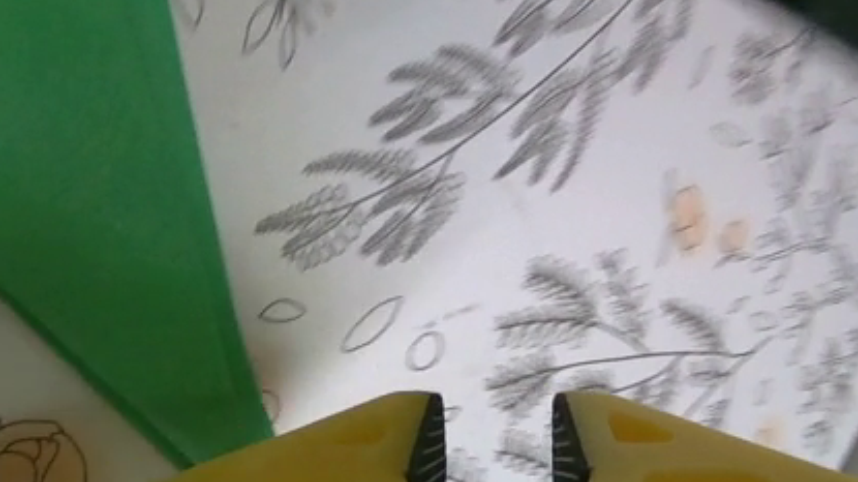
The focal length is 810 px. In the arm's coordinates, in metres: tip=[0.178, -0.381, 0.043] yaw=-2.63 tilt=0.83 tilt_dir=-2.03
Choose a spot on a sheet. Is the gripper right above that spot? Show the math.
Sheet: pixel (3, 48)
Spot straight below the gripper: (358, 368)
Offset right in the picture ≈ -0.045 m
Offset up in the picture ≈ 0.045 m
Picture right, in the arm's axes = (cos(yaw), sin(yaw)) = (cos(-2.63), sin(-2.63)) = (-0.872, -0.490)
Picture up, in the arm's axes = (-sin(yaw), cos(yaw)) = (0.490, -0.872)
Move = offset right · picture right + offset up · picture up = -0.045 · (-0.872, -0.490) + 0.045 · (0.490, -0.872) = (0.061, -0.017) m
Target = tip + move = (0.178, -0.381) + (0.061, -0.017) = (0.239, -0.398) m
Distance to move = √(0.061² + (-0.017)²) = 0.063 m
Lined up (within 0.02 m)? 0.063 ≥ 0.02, so no
